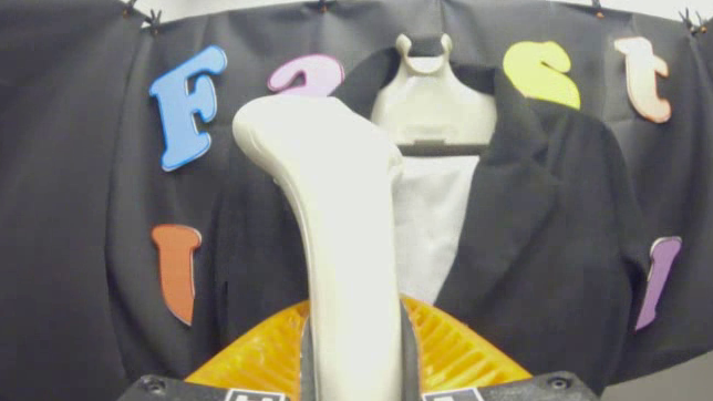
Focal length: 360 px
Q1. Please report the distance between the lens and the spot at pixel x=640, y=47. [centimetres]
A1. The spot at pixel x=640, y=47 sits about 66.5 centimetres away.

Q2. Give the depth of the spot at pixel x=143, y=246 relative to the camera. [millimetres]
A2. The camera is 746 millimetres from the spot at pixel x=143, y=246.

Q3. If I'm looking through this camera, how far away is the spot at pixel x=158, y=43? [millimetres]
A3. I'd say 813 millimetres.

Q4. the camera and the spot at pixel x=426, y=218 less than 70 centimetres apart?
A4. Yes

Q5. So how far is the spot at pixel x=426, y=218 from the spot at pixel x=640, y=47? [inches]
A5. I get 38.0 inches.

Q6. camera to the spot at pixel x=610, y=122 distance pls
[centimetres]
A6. 68.4 centimetres.

